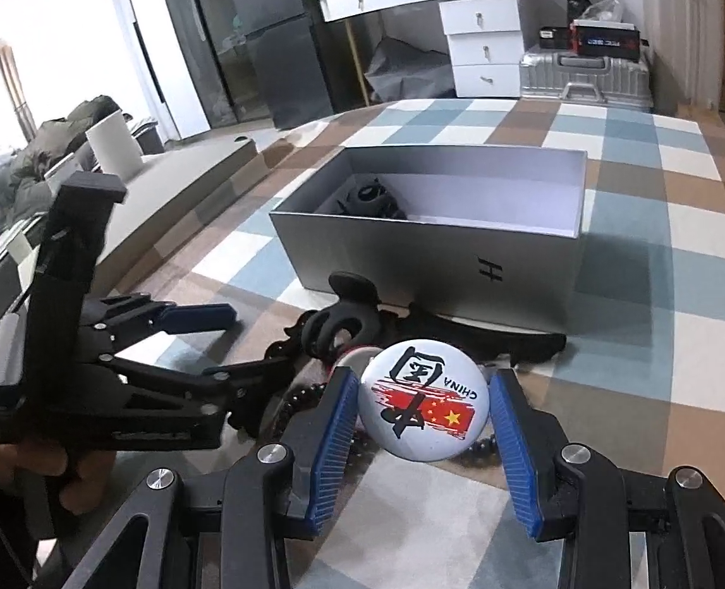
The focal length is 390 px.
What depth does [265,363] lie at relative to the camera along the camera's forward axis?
20.3 cm

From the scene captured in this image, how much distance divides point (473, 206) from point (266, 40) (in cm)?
209.5

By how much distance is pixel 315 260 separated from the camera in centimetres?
24.8

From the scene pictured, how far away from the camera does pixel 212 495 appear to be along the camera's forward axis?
0.241ft

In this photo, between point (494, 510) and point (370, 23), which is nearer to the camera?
point (494, 510)

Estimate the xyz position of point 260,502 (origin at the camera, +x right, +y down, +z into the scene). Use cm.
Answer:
(-2.1, 4.0, 6.6)

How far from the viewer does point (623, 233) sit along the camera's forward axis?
22.5 cm

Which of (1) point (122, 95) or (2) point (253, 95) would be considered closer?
(2) point (253, 95)

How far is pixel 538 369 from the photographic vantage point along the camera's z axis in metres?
0.177

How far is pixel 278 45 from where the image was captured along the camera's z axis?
1.757m

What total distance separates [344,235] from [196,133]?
3.163 m

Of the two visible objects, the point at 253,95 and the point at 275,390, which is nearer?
the point at 275,390

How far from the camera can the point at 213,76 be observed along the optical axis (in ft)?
7.425

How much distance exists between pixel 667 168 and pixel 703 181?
0.038 m

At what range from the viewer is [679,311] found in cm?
16.7

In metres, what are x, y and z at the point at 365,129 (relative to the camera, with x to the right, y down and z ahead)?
(-0.001, -0.222, 0.495)

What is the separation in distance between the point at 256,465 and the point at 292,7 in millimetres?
2112

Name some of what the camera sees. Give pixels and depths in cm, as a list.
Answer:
- round white badge (425, 402): 11.7 cm
- dark fridge (276, 29): 168.8 cm
- silver suitcase (586, 76): 98.4 cm
